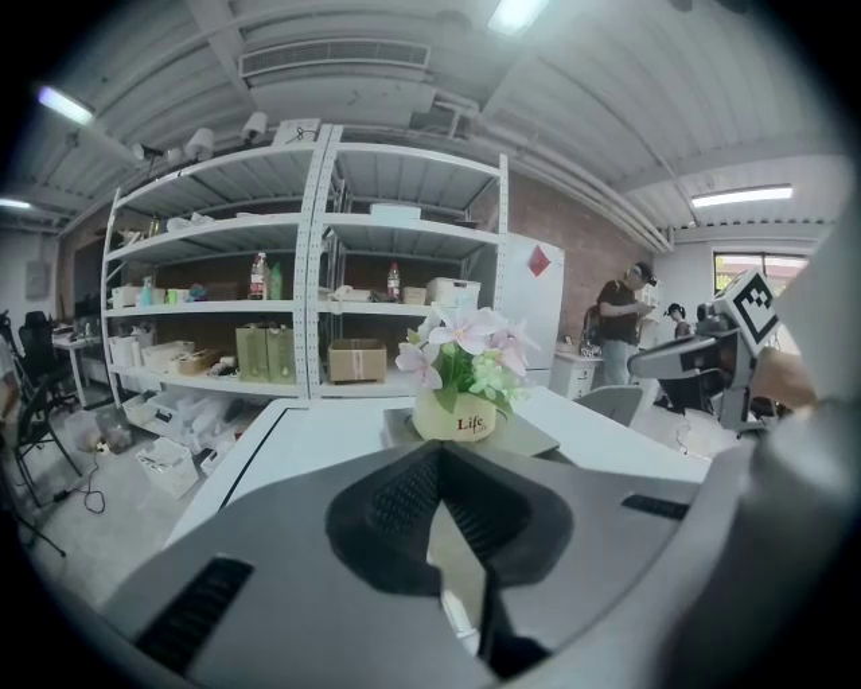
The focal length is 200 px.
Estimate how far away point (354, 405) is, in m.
0.451
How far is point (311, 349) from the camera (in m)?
0.898
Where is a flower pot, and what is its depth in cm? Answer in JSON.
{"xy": [455, 420], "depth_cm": 25.3}
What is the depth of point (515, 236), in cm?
109.2
